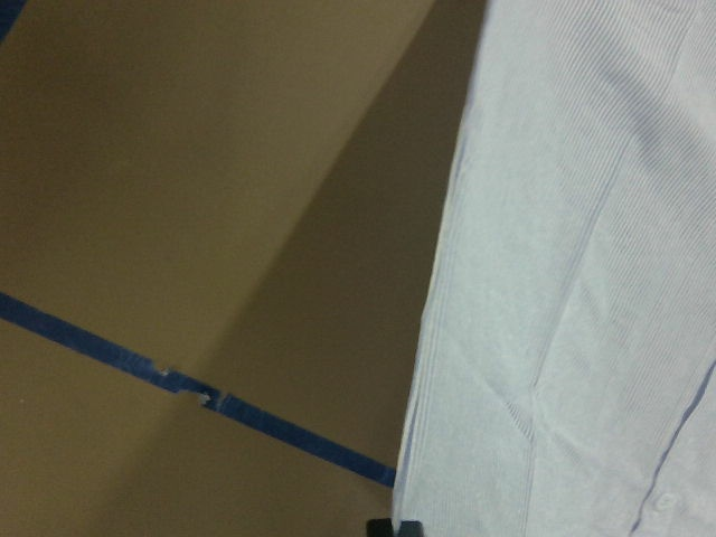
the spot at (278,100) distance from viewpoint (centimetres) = 24.5
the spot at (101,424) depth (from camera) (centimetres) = 23.9
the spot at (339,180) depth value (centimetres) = 25.7
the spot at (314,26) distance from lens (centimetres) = 24.6
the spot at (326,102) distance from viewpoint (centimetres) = 25.1
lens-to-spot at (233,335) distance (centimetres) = 25.1
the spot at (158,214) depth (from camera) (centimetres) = 23.6
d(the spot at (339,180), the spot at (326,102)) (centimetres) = 3.8
